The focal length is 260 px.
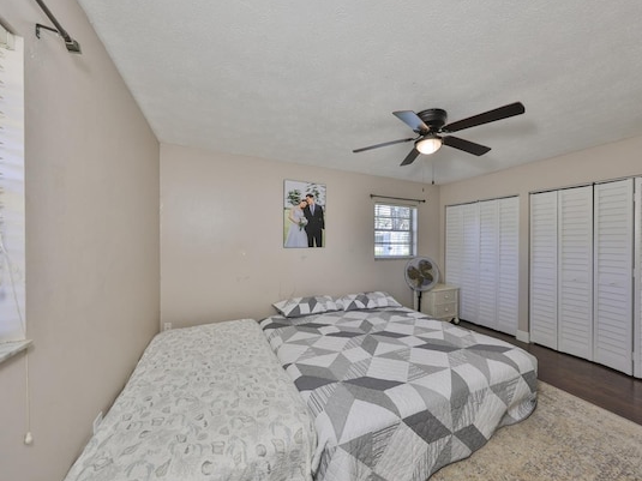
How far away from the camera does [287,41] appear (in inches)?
53.1

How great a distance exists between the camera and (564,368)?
2.56 m

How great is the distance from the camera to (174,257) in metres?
2.84

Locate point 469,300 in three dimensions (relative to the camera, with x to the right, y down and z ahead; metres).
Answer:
(2.37, 0.95, 3.96)

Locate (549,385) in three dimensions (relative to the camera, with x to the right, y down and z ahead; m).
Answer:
(2.09, 1.33, 2.25)

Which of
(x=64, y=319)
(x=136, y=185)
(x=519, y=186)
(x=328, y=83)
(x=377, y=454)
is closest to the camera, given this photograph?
(x=64, y=319)

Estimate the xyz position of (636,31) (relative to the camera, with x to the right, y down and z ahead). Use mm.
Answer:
(1553, -1023, 1175)

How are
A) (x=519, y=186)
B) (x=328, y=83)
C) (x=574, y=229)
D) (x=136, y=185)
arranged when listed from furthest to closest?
(x=519, y=186)
(x=574, y=229)
(x=136, y=185)
(x=328, y=83)

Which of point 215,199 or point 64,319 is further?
point 215,199

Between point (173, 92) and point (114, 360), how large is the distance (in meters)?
1.75

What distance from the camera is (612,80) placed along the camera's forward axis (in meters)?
1.52

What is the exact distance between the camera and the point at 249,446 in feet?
3.81

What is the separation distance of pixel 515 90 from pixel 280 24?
1.55 meters

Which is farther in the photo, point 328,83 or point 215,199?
point 215,199

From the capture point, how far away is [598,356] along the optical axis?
2602 mm

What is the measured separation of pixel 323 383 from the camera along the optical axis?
1588 mm

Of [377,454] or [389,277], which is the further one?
[389,277]

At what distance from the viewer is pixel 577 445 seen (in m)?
1.58

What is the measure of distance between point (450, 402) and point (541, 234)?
2776 millimetres

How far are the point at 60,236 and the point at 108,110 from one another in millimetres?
848

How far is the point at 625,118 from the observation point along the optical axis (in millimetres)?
1971

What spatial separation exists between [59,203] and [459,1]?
1.82 meters

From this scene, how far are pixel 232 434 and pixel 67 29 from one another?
1845mm
